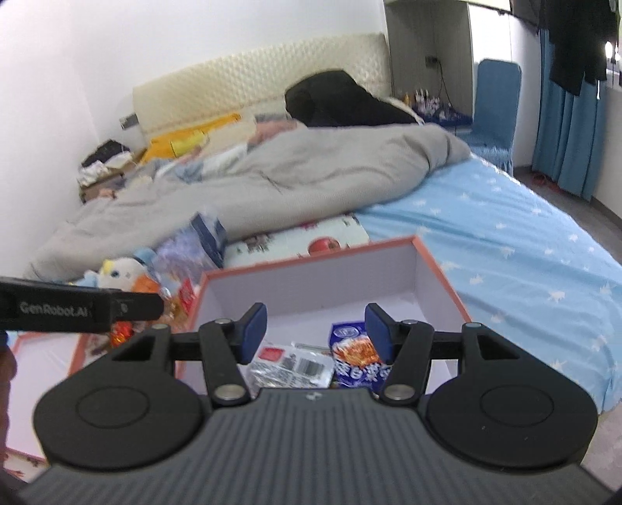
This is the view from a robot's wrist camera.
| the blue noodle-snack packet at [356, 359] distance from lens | 14 inches. |
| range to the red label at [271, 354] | 14 inches. |
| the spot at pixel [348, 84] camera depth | 41 inches. |
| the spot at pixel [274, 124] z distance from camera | 42 inches. |
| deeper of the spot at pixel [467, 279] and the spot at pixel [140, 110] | The spot at pixel [140, 110]. |
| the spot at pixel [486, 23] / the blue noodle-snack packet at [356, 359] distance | 78 inches. |
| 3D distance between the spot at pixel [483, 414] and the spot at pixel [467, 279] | 19 inches. |
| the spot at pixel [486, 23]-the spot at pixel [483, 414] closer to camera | The spot at pixel [483, 414]. |
